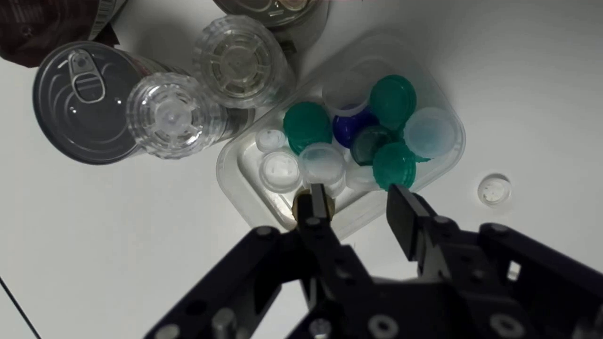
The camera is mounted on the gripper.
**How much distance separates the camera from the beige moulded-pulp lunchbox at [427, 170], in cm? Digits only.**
no beige moulded-pulp lunchbox in this image

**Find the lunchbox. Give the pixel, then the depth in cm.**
[252, 214], 31.4 centimetres

